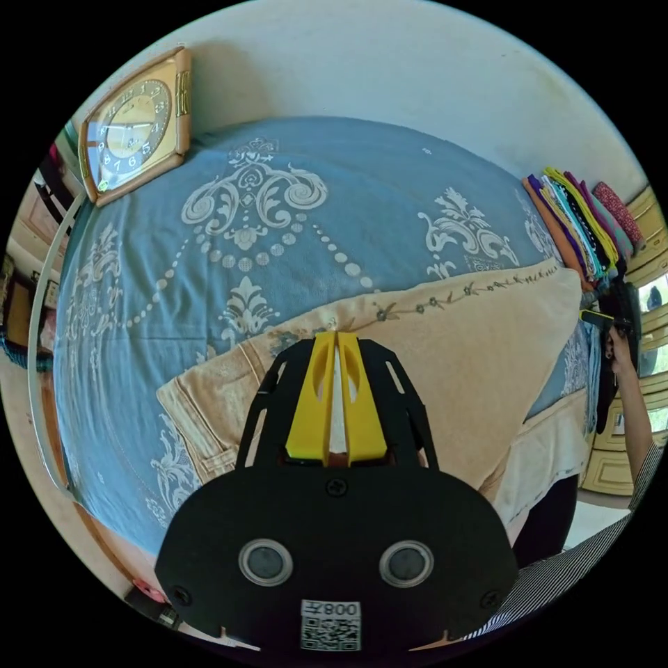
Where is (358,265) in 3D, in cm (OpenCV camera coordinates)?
(3.3, -11.5, 28.7)

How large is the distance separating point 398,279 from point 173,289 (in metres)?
0.366

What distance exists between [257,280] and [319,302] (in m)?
0.098

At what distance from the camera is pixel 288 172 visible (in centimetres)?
30.3

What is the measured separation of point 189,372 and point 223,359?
5.5 cm

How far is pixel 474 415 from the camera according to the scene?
0.808 feet

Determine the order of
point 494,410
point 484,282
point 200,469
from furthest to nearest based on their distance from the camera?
point 484,282
point 494,410
point 200,469

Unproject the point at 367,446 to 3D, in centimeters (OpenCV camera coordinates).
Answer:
(1.1, 3.8, 6.4)

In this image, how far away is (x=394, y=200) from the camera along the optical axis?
317 mm

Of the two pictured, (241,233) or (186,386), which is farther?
(241,233)

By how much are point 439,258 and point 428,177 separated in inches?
9.85

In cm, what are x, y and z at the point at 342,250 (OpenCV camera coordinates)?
(0.9, -14.0, 28.8)

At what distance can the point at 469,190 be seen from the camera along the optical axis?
1.181 ft

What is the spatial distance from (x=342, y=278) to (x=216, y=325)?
0.195 metres

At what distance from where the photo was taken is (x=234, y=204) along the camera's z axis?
280 mm

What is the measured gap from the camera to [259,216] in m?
0.282

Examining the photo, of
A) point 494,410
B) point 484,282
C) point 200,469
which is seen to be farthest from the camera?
point 484,282

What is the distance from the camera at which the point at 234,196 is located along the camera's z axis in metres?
0.283

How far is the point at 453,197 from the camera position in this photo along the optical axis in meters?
0.343

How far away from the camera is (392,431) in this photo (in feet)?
0.222

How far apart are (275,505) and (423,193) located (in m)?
0.508

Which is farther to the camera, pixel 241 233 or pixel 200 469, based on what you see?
pixel 241 233

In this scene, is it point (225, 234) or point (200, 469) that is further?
point (225, 234)
